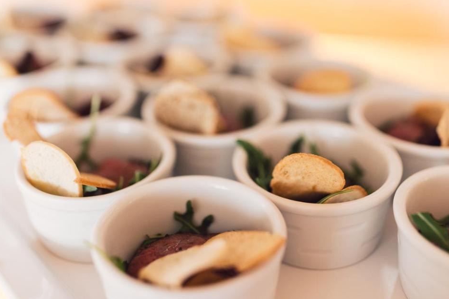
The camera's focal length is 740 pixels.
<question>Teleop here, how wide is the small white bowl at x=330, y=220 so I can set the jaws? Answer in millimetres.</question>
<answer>~64 millimetres</answer>
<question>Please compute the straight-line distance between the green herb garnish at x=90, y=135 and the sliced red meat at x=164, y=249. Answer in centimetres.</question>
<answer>~9.5 centimetres</answer>
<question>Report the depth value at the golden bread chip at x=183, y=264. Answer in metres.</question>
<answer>~0.264 metres</answer>
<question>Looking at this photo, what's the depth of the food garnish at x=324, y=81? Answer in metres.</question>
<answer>~0.420 metres</answer>
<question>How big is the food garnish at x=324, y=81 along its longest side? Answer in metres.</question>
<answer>~0.033 metres</answer>
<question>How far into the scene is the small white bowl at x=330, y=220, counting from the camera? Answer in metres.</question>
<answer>~0.303 metres</answer>
